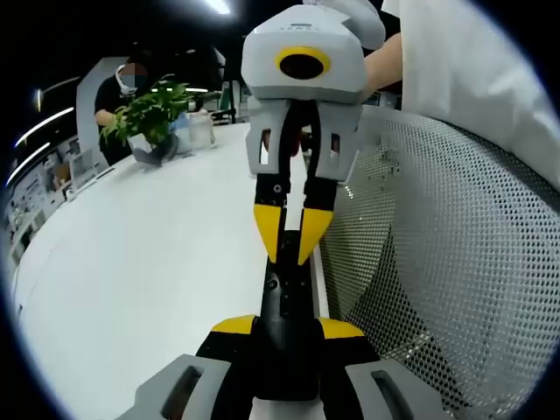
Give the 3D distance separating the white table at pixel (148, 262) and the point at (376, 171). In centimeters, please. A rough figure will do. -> 29 centimeters
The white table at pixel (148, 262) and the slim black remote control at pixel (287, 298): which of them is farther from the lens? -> the white table
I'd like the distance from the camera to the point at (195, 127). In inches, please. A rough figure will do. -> 20 inches
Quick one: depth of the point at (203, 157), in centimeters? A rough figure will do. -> 48 centimeters
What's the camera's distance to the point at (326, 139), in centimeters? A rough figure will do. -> 11 centimeters
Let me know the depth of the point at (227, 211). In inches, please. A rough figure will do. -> 10 inches
